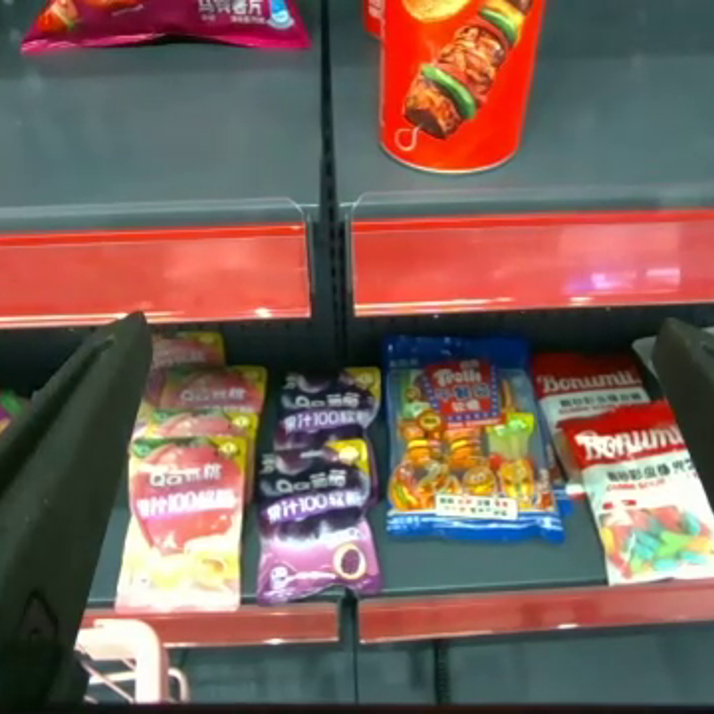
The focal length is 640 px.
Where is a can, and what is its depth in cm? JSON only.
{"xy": [459, 42], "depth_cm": 24.0}
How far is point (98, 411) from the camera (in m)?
0.097
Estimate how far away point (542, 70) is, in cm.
33.8
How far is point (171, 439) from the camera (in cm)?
63.0
